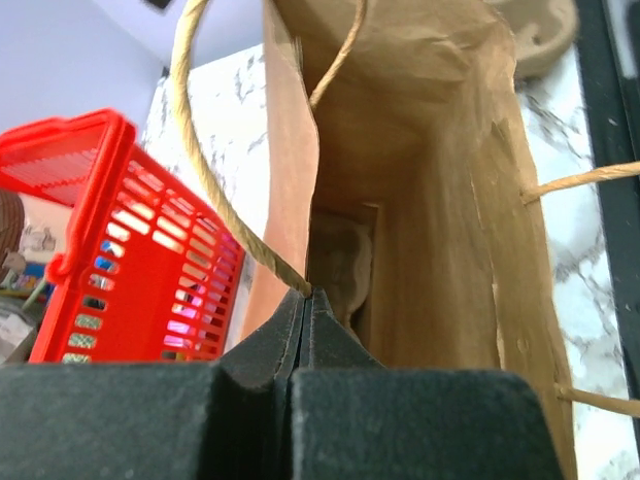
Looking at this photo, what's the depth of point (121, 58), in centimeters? That's 75.9 cm.
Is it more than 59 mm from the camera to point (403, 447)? no
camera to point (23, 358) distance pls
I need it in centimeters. Close to 40.5 cm.
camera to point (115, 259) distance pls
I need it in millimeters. It's about 352 mm away.
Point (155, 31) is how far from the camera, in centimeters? I'd estimate 77.0 cm.
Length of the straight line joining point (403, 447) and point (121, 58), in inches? Estimated: 35.2 in.
